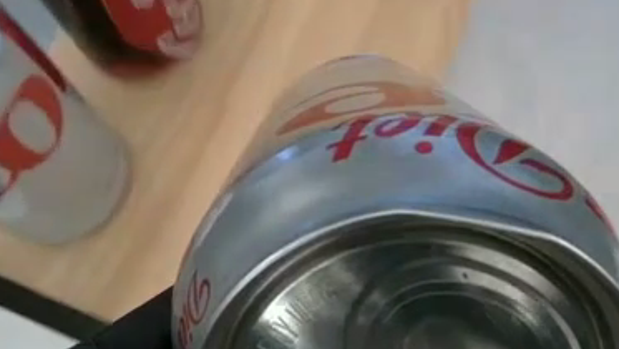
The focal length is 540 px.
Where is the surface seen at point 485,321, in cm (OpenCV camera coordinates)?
(2.3, 1.9, 6.9)

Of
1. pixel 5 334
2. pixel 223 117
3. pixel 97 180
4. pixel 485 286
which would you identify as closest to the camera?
pixel 485 286

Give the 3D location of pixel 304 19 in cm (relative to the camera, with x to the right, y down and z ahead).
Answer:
(-0.3, -7.8, 27.7)

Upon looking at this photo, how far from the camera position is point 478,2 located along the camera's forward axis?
44.9 cm

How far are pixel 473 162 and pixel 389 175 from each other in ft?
0.040

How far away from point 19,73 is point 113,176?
7.5 centimetres

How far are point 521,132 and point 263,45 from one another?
9.12 inches

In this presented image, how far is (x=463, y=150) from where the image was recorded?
76 mm

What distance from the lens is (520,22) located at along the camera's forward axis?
17.40 inches

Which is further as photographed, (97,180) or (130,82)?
(130,82)

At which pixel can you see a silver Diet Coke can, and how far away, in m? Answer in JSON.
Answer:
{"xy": [414, 334], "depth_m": 0.070}

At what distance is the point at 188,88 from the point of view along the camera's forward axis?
0.266m

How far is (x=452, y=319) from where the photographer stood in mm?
69

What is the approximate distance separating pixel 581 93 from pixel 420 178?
15.91 inches

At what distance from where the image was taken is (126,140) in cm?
25.7

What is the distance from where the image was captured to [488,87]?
0.423m

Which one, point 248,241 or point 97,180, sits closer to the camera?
point 248,241

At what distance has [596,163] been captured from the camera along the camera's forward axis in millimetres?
399
